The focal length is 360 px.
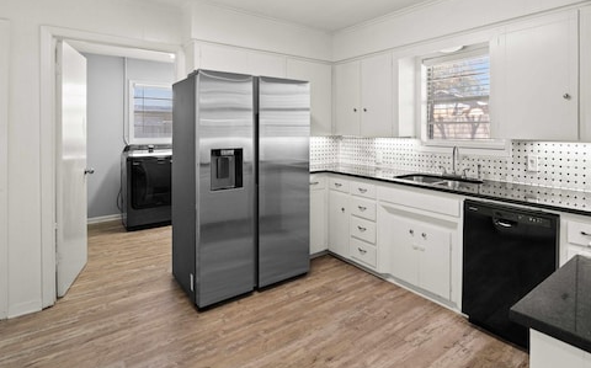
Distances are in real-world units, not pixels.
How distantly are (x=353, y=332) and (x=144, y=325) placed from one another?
152 cm

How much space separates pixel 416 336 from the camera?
96.7 inches

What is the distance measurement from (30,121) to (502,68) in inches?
144

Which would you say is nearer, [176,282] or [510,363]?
[510,363]

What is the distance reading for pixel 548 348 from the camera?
2.65 ft

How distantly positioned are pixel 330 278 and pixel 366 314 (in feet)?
2.36

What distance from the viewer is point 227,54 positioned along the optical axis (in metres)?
3.47

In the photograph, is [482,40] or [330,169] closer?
[482,40]

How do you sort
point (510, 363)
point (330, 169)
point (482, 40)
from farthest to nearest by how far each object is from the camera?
point (330, 169), point (482, 40), point (510, 363)

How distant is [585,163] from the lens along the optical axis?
238 cm

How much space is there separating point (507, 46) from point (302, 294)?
8.45 feet

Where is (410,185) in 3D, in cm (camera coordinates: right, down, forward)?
(98, 1, 297)

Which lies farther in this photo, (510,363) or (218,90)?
(218,90)

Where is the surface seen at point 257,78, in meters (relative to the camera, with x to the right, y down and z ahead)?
(-0.31, -0.91, 3.06)

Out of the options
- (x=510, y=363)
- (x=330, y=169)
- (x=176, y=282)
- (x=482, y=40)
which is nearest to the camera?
(x=510, y=363)

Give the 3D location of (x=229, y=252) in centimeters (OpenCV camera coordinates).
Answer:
(-53, 56, 300)

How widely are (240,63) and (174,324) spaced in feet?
7.90

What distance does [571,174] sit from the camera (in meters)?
2.44

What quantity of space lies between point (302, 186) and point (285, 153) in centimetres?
37

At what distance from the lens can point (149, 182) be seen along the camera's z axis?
5.31m

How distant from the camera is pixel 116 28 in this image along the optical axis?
3168 mm

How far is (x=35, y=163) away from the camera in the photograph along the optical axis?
9.62 feet

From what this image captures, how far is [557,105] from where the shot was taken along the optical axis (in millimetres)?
2314
